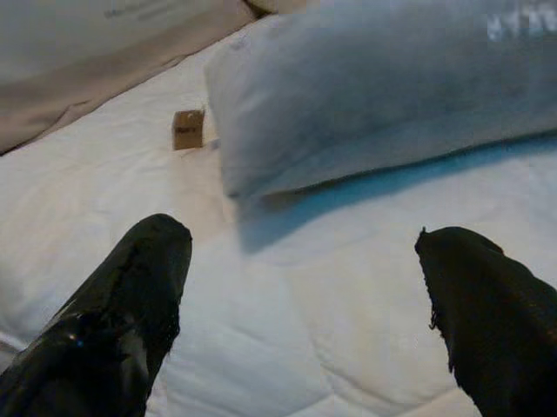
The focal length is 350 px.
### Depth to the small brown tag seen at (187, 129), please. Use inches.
About 17.1 inches from the camera.

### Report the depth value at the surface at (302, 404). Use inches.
That's 8.5 inches.

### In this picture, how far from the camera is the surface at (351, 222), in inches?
11.2 inches.

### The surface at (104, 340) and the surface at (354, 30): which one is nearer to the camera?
Closer: the surface at (104, 340)

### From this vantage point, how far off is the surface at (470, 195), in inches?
Roughly 11.3 inches from the viewpoint.

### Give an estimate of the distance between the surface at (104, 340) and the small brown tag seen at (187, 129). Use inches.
About 15.9 inches, straight-line.

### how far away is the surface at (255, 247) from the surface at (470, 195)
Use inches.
Roughly 7.1 inches.

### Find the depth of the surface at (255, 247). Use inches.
Approximately 11.4 inches.

